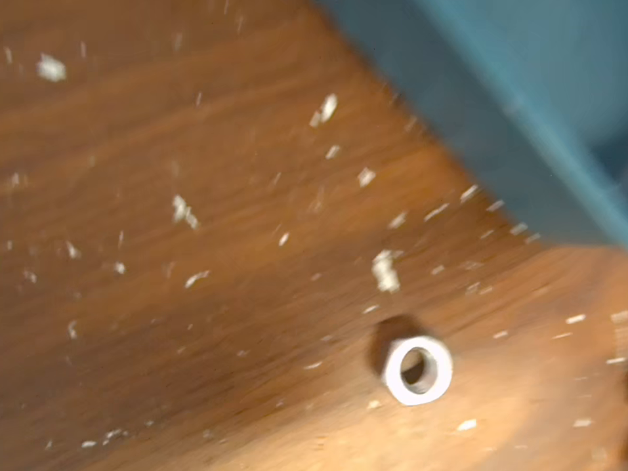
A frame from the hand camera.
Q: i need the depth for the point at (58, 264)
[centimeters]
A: I'd estimate 15.3 centimeters.
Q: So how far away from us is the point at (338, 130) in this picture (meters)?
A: 0.168 meters.
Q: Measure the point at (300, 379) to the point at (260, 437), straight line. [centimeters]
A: 2.3 centimeters
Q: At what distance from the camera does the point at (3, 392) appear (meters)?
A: About 0.148 meters.
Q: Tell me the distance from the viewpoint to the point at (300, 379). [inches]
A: I'd estimate 6.2 inches.
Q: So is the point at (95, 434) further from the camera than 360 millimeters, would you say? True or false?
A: False
